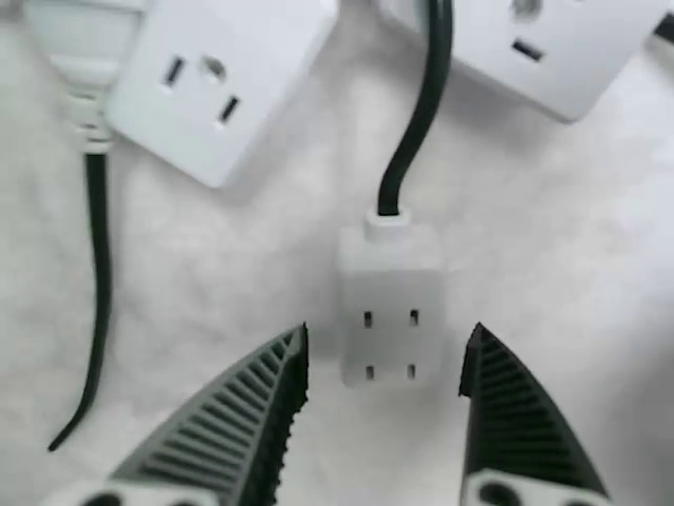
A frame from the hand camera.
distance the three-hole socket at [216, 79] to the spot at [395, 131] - 45 mm.
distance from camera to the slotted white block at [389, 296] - 105 mm.
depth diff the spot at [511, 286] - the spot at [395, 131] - 29 mm.
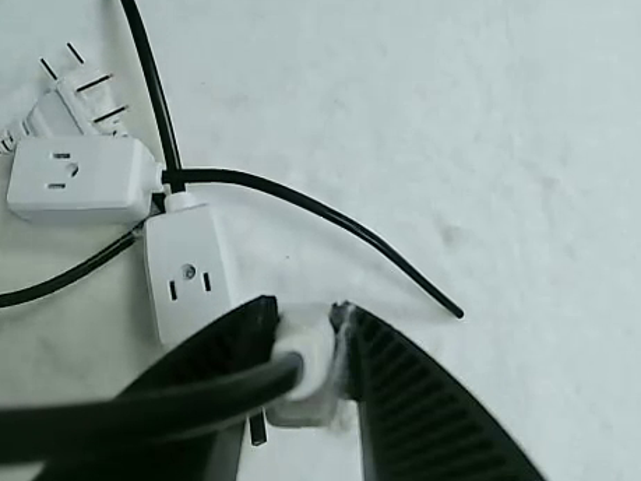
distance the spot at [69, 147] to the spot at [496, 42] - 181 mm.
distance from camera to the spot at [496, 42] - 275 mm.
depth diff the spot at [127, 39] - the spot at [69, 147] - 41 mm.
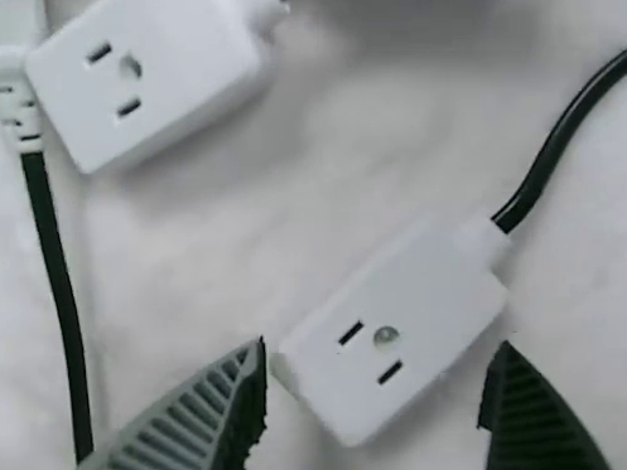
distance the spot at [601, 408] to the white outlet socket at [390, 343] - 56 mm.
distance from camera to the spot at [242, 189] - 134 mm.
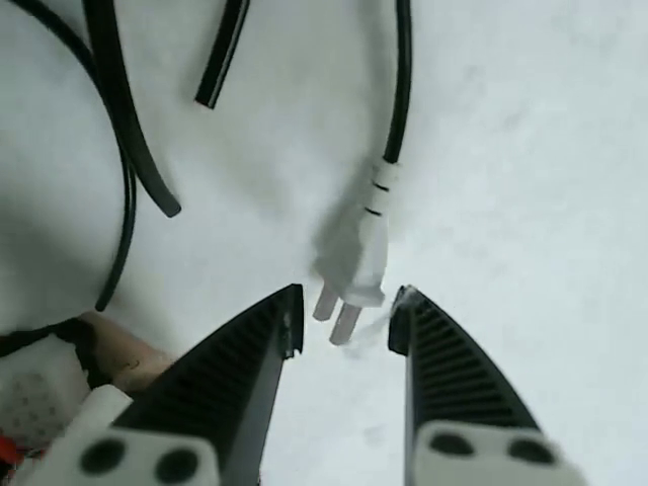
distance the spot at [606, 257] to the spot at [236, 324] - 106 mm.
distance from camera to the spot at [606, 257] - 133 mm.
